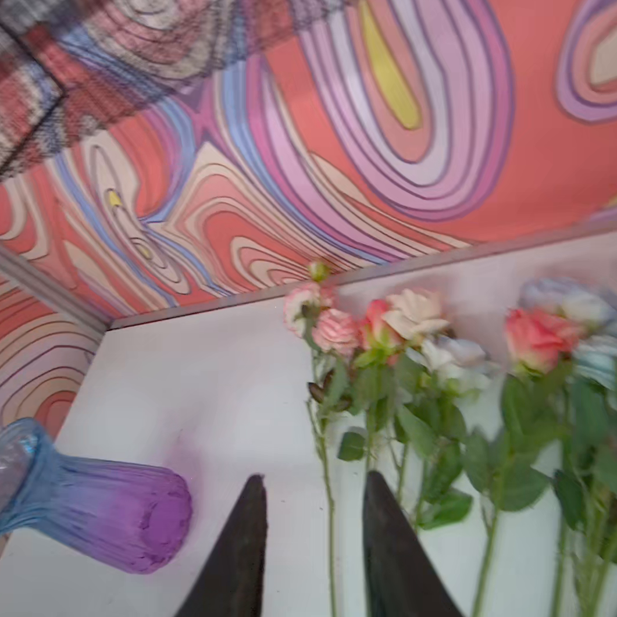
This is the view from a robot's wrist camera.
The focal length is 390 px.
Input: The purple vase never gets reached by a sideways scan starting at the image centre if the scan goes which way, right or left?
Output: right
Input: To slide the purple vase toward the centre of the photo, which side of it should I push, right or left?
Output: left
